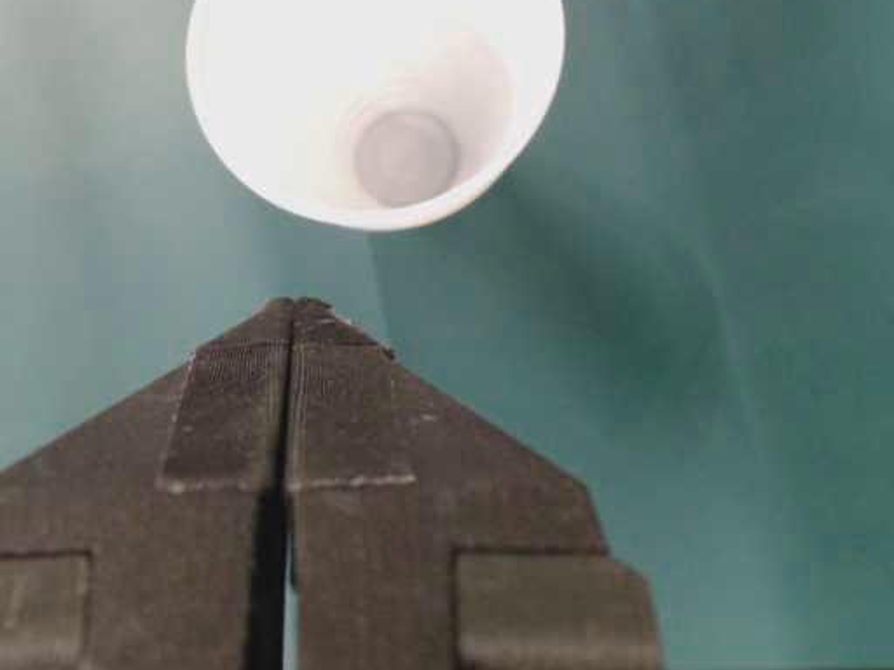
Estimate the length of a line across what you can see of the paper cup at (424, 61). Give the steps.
Real span ~ 7.7 cm
Edge pixels: (185, 61), (563, 61)
Span in pixels = 563 - 185 = 378 px
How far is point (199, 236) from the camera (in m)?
0.315
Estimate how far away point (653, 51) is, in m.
0.302
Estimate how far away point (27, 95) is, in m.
0.332
